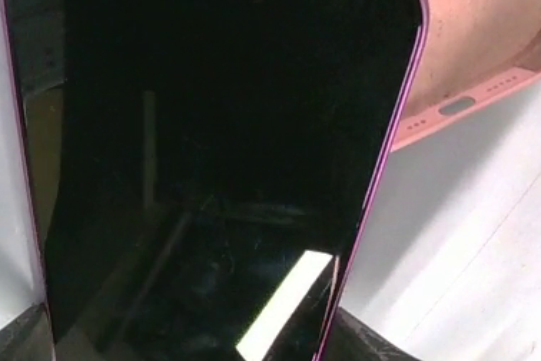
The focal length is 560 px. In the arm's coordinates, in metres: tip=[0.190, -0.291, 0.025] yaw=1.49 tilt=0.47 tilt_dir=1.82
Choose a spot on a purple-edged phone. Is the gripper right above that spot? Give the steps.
Purple-edged phone: pixel (208, 164)
Spot straight below the gripper: (191, 320)
Offset right in the picture ~ 0.004 m
Offset up in the picture ~ 0.049 m
Picture right, in the arm's axes = (cos(yaw), sin(yaw)) = (cos(1.49), sin(1.49)) = (0.081, 0.997)
Picture up, in the arm's axes = (-sin(yaw), cos(yaw)) = (-0.997, 0.081)
Move = offset right * picture right + offset up * picture up = 0.004 * (0.081, 0.997) + 0.049 * (-0.997, 0.081) = (-0.049, 0.008) m
New position = tip + move = (0.190, -0.291) + (-0.049, 0.008) = (0.141, -0.283) m
Distance to move = sqrt((-0.049)**2 + 0.008**2) = 0.050 m
Lined up (within 0.02 m)? 0.050 >= 0.02, so no
